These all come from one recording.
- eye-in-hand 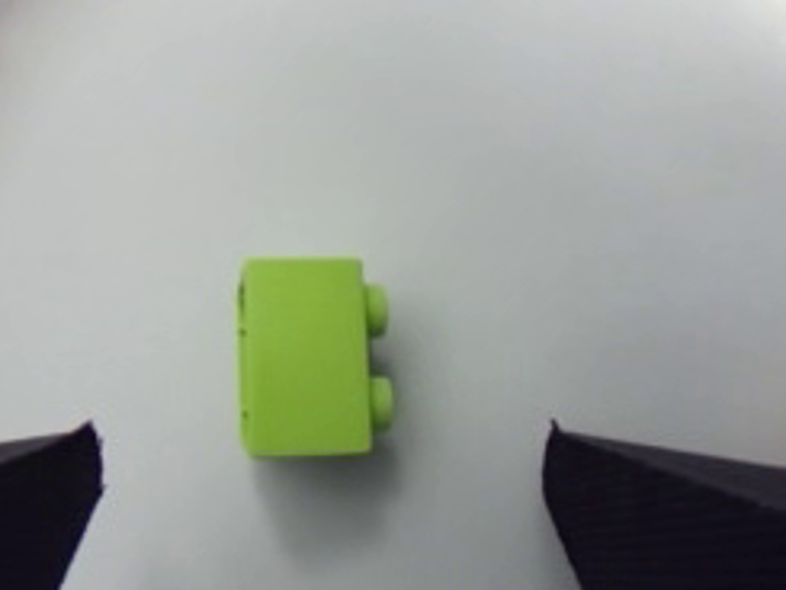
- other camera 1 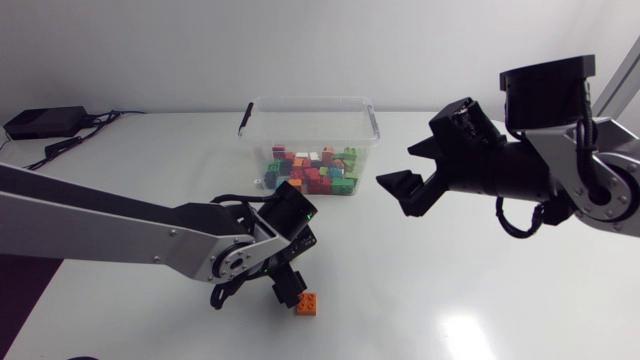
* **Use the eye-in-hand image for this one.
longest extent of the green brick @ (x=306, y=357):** 3.2 cm.
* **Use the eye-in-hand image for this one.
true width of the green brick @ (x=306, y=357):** 2.1 cm.
